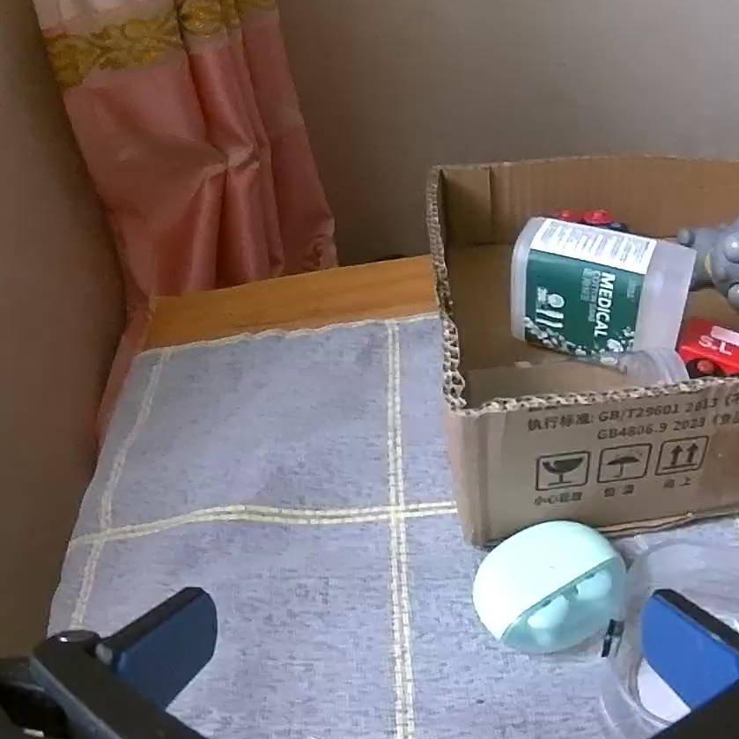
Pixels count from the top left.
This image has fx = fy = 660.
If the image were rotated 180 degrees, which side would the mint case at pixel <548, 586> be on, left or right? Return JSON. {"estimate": "left"}
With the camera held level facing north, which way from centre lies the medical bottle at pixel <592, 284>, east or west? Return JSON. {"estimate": "east"}
